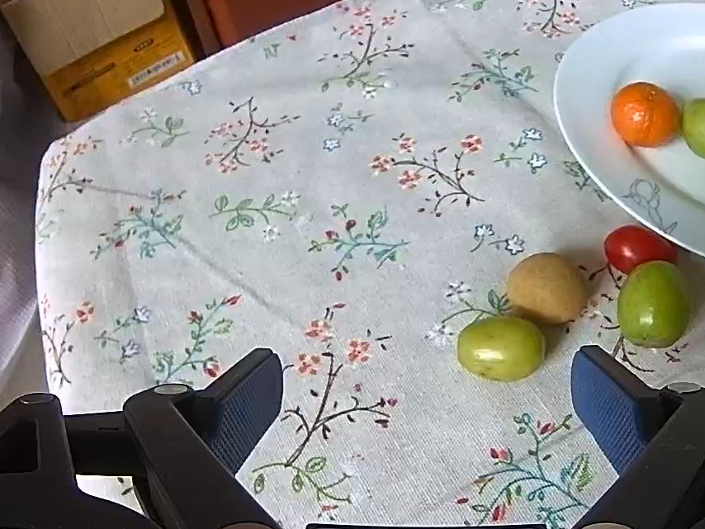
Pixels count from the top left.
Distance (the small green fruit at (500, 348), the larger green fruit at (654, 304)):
57 mm
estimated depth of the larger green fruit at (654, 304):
208 mm
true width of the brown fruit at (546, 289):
31 mm
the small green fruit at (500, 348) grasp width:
32 mm
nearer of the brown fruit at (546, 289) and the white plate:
the brown fruit
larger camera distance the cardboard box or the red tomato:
the cardboard box
